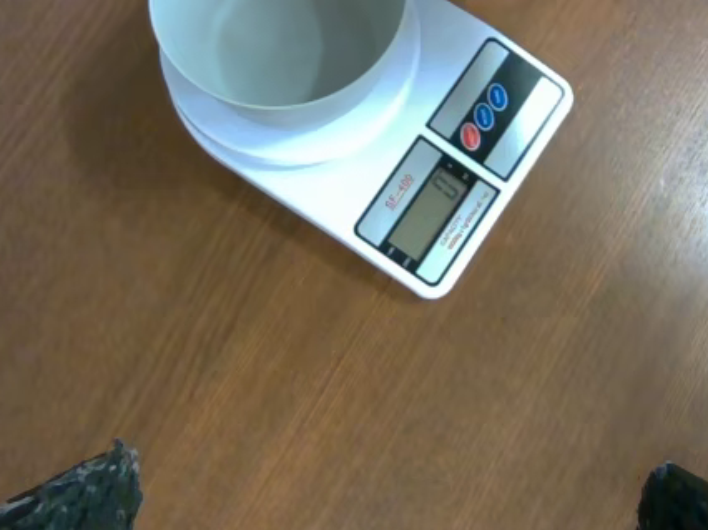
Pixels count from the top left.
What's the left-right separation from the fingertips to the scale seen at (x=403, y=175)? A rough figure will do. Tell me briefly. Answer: About 3 millimeters to the right.
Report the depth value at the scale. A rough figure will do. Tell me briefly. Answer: 299 millimeters, roughly.
